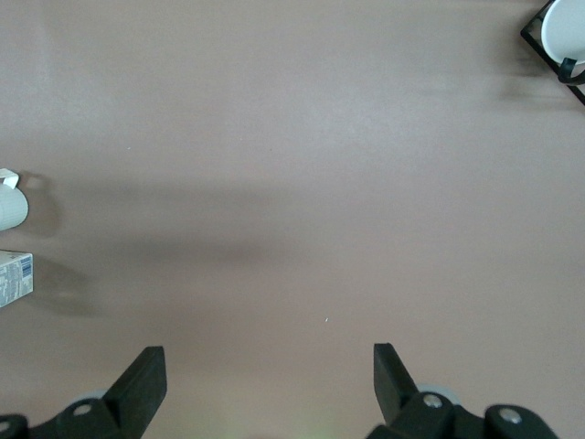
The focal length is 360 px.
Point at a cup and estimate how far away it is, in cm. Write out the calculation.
Position in the image: (13, 201)
Edge pixels: (14, 173), (14, 226)
Apparent size = 226 - 173 = 53 px
Real size ≈ 8.7 cm
Depth = focal length · real size / apparent size = 360 · 8.7 / 53 = 59.1 cm
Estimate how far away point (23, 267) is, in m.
0.594
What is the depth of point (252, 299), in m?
0.624
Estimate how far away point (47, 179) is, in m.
0.588
